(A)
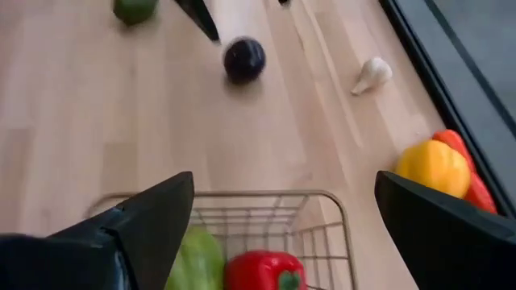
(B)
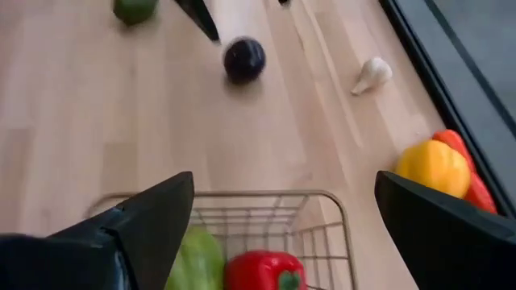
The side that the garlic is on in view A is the right.
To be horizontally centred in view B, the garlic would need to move left.
